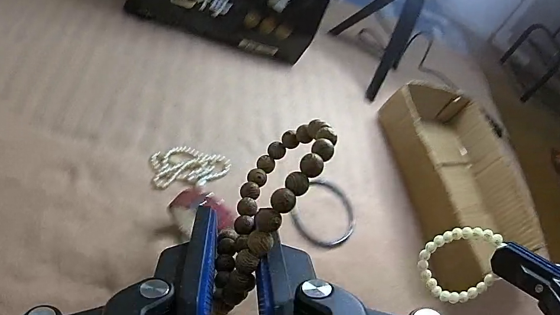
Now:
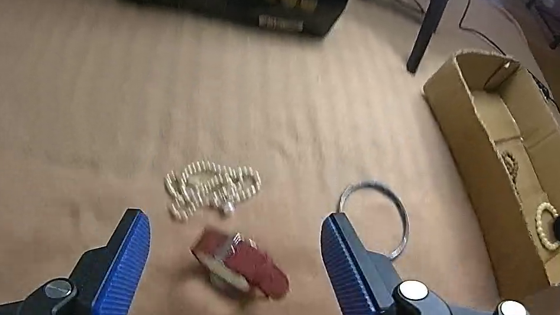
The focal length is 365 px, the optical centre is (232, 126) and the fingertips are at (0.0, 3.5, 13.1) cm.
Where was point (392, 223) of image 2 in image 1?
[336, 216]
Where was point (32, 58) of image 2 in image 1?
[46, 47]
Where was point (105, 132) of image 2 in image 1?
[105, 114]
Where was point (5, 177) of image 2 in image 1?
[14, 137]
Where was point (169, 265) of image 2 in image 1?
[147, 222]
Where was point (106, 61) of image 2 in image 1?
[110, 59]
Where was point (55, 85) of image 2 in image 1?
[64, 72]
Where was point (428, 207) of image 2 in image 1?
[372, 208]
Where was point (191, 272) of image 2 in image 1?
[165, 231]
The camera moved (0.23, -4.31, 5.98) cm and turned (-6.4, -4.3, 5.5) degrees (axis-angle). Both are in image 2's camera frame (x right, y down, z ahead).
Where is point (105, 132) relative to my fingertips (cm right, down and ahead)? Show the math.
Match in image 1: (105, 114)
Lens distortion: small
Without the rotation = (105, 114) rotated by (6.4, 4.3, -5.5) degrees = (132, 84)
Disparity in y = 84 - 132 = -48 px
Pixels from centre = 84 - 126 = -42 px
Depth = (focal length * move down - pixels from centre * move ahead) / disparity = (365 * (-4.31) - (-42) * 5.98) / (-48) = (-1573.15 - (-251.16)) / (-48) = -1321.99 / (-48) = 27.5 cm
Right of the camera ~ -10.0 cm
Down from the camera ~ 0.5 cm
Offset = (right, down, depth) - fingertips = (-10.0, 0.5, 27.5) - (0.0, 3.5, 13.1) = (-10.0, -3.0, 14.4) cm
Is that point where the fingertips would close? no
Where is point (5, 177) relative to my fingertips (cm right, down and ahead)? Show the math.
Match in image 1: (14, 137)
Lens distortion: significant, but it mostly cancels in the depth
Without the rotation = (14, 137) rotated by (6.4, 4.3, -5.5) degrees = (50, 115)
Disparity in y = 115 - 177 = -62 px
Pixels from centre = 115 - 126 = -11 px
Depth = (focal length * move down - pixels from centre * move ahead) / disparity = (365 * (-4.31) - (-11) * 5.98) / (-62) = (-1573.15 - (-65.78)) / (-62) = -1507.37 / (-62) = 24.3 cm
Right of the camera ~ -17.8 cm
Down from the camera ~ 4.0 cm
Offset = (right, down, depth) - fingertips = (-17.8, 4.0, 24.3) - (0.0, 3.5, 13.1) = (-17.8, 0.5, 11.2) cm
Is that point where the fingertips would close? no
